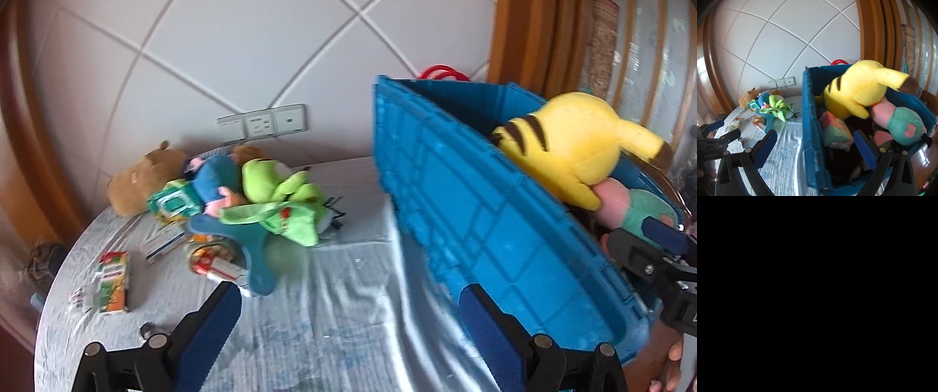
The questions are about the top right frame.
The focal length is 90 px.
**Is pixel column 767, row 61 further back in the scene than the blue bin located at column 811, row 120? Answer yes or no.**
Yes.

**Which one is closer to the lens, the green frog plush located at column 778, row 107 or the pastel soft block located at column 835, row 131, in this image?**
The pastel soft block.

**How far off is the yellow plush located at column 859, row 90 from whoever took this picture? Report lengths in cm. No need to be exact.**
20 centimeters.

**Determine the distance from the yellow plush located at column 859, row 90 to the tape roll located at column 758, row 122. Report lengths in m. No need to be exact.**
0.65 meters.

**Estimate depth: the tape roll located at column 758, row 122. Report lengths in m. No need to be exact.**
0.57 meters.

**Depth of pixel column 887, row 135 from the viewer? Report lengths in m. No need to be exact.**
0.18 meters.

